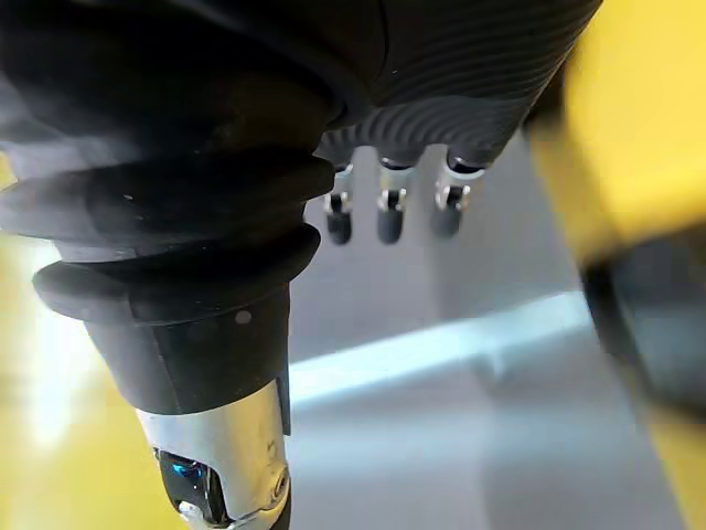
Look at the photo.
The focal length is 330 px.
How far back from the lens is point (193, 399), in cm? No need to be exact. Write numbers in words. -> seven centimetres
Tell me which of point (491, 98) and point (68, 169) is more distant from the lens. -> point (491, 98)
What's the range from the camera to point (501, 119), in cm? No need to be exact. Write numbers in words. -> nine centimetres
